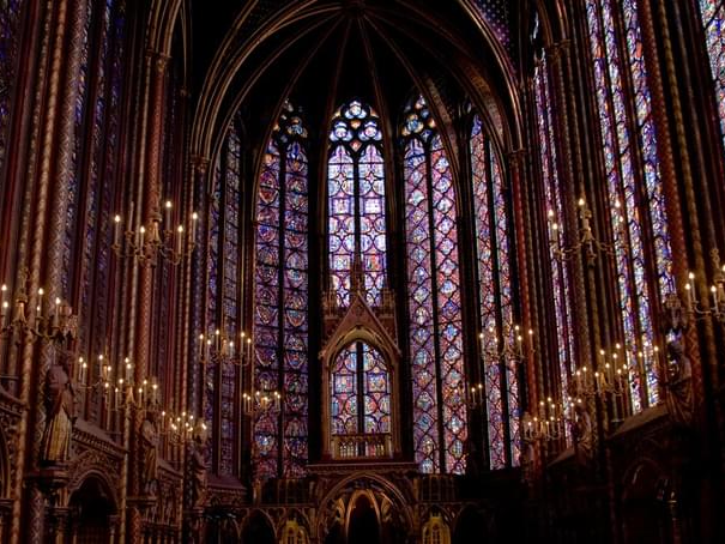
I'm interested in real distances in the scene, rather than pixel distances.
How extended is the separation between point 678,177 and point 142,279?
12494 millimetres

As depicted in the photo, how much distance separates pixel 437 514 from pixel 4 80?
1949cm

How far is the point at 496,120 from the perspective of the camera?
32.4 meters

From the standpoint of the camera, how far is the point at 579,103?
23.5 metres

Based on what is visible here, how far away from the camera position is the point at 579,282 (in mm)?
22276

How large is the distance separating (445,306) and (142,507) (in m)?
16.5

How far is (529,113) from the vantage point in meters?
29.1

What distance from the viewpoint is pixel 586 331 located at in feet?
72.0

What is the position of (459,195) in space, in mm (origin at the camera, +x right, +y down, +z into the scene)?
(3659, -2868, 35132)

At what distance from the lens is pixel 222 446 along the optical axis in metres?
31.6

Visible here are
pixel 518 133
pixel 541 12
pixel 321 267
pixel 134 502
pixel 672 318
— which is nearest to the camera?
pixel 672 318

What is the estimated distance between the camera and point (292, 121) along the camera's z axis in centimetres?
3740

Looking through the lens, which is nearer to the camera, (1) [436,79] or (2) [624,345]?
(2) [624,345]

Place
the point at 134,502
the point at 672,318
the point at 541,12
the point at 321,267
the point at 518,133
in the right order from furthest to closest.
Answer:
the point at 321,267, the point at 518,133, the point at 541,12, the point at 134,502, the point at 672,318

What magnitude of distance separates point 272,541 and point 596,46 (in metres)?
18.0

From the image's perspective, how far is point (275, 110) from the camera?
118 feet

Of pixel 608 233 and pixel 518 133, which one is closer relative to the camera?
pixel 608 233

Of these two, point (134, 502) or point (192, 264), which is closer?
point (134, 502)

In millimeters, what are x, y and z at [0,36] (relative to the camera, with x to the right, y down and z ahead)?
(-5975, -3887, 15371)

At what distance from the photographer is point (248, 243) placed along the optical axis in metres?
34.8

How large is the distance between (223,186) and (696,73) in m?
20.4

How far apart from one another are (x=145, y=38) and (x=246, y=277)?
11.6 meters

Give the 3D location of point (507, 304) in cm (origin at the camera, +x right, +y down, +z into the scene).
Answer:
(495, 112, 3181)
